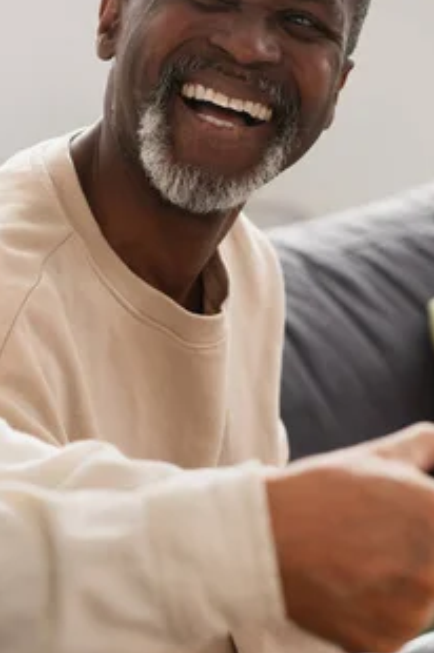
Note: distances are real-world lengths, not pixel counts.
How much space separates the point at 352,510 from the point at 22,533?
172 millimetres

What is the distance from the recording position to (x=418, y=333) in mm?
2490

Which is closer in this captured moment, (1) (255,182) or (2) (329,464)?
(2) (329,464)

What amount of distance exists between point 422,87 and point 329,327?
3.66 feet

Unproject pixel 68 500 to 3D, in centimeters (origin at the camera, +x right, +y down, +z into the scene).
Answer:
(-8, 9, 106)

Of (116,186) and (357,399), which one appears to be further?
(357,399)

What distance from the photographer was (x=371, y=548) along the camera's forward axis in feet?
3.29

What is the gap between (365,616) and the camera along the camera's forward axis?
103cm

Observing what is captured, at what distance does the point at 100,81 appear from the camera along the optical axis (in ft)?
10.8

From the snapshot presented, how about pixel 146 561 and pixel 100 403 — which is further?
pixel 100 403

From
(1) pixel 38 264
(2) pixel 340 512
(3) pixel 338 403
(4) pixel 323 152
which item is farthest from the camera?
(4) pixel 323 152

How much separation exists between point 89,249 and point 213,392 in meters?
0.17

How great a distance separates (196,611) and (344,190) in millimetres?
2460

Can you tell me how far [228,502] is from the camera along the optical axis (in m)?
1.01

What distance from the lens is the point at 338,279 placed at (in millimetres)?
2474

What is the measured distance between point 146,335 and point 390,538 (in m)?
0.70

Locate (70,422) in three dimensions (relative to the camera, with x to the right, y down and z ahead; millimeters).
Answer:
(-115, 75, 1598)

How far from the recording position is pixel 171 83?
1795mm

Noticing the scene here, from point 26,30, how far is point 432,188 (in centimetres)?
83

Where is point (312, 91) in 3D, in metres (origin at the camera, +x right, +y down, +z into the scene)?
(0.09, -0.21, 1.87)

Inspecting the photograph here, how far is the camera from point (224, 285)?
1.85 metres

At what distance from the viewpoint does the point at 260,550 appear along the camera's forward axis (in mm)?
1005

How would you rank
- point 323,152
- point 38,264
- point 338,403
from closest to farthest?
point 38,264, point 338,403, point 323,152
